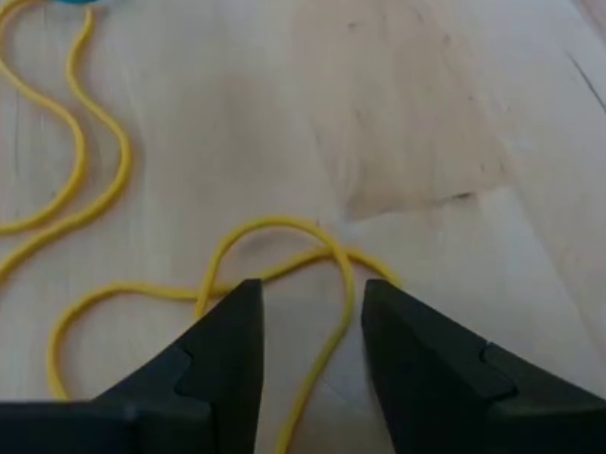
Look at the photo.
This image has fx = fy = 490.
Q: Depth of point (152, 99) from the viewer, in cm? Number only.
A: 13.7
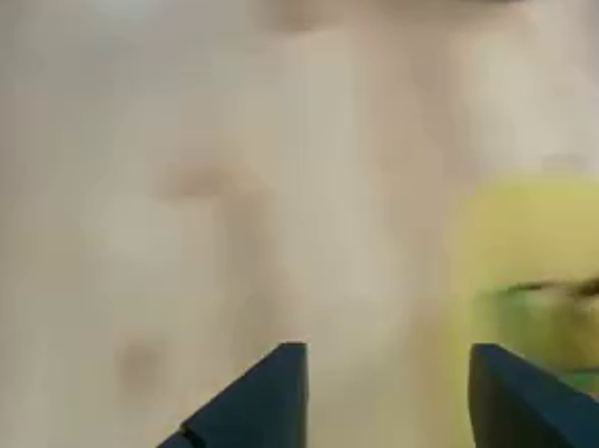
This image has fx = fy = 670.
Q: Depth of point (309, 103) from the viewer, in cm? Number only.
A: 30.3
